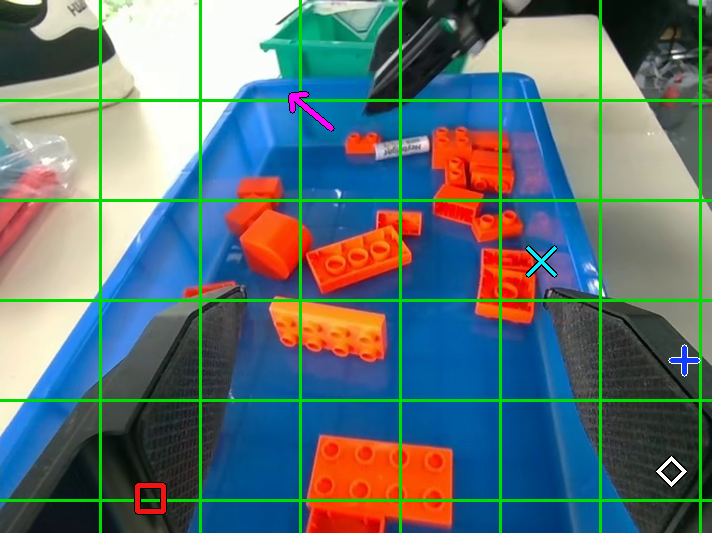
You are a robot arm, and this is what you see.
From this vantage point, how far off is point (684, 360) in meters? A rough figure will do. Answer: 0.07 m
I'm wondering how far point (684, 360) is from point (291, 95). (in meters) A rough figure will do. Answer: 0.34 m
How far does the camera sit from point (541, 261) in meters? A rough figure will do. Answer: 0.24 m
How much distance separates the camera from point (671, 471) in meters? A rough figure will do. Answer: 0.06 m
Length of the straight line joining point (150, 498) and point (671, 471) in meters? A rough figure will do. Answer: 0.07 m
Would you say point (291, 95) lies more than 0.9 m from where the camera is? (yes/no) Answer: no
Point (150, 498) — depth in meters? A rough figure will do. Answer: 0.06 m
